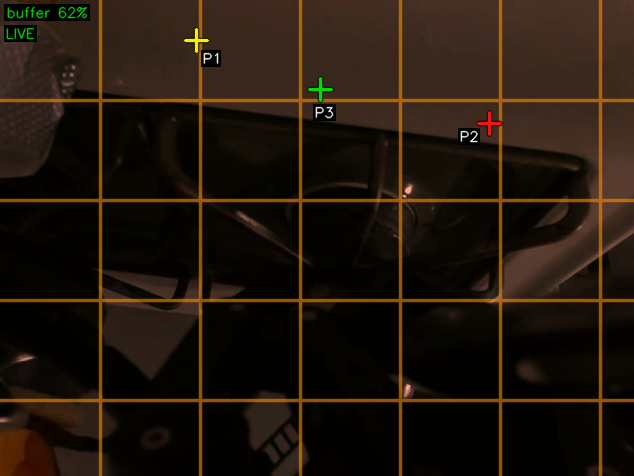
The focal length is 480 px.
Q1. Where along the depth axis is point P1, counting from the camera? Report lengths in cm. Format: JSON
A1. {"answer_cm": 19.5}

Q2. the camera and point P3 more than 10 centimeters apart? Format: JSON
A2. {"answer": true}

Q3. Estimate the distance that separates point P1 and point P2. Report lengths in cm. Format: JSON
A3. {"answer_cm": 13.2}

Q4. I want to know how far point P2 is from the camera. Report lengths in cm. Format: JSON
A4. {"answer_cm": 22.1}

